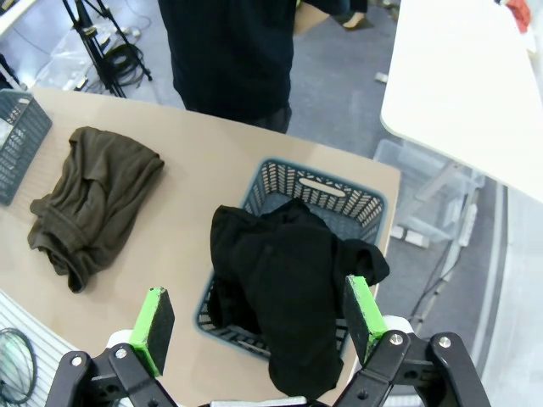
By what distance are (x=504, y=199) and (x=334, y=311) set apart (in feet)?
5.813

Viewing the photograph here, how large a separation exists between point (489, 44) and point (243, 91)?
37.51 inches

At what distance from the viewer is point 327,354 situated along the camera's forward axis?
1.221 ft

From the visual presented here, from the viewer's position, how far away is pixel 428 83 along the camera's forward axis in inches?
29.09

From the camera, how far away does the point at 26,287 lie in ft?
1.825

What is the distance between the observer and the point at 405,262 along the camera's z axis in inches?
58.11

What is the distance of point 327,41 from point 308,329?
2.164 metres

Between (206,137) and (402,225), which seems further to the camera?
(402,225)

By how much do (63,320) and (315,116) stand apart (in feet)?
5.306

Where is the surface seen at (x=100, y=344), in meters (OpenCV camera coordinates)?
(-0.345, 0.273, 0.519)

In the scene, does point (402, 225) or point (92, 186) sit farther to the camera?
point (402, 225)

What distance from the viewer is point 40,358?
62.6cm

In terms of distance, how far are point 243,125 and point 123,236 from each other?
1.164 feet

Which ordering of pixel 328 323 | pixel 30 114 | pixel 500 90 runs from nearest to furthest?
pixel 328 323, pixel 30 114, pixel 500 90

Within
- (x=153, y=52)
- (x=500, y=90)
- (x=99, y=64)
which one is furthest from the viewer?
(x=153, y=52)

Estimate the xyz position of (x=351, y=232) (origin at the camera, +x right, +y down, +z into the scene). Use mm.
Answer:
(157, 44, 587)

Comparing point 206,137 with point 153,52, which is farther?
point 153,52

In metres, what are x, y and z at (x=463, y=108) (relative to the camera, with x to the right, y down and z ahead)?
(0.534, -0.281, 0.708)

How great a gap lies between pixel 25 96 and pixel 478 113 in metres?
1.277

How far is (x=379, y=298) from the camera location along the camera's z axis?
1421 mm

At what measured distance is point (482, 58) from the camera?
31.19 inches

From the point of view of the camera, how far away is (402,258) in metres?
1.483

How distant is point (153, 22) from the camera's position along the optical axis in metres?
2.126
